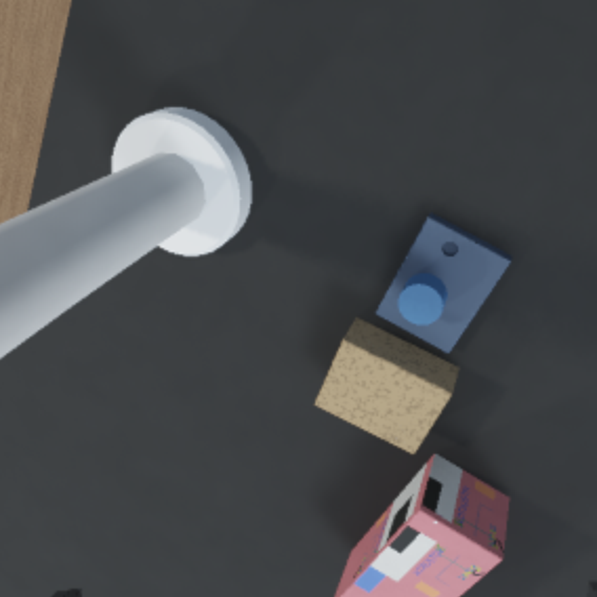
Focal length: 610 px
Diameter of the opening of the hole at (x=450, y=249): 0.01 metres
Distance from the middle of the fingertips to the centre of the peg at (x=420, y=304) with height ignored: 0.06 metres
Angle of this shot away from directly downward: 34 deg
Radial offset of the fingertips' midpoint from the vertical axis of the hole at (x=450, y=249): 0.03 metres
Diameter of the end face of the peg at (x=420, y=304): 0.03 metres
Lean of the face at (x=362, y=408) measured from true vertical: 90 deg
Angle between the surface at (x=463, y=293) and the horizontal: 0 deg
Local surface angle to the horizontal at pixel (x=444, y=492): 90 deg
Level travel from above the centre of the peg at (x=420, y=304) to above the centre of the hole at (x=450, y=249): 0.03 metres
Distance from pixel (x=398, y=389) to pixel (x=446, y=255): 0.09 metres
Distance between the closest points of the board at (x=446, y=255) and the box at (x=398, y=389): 0.01 metres
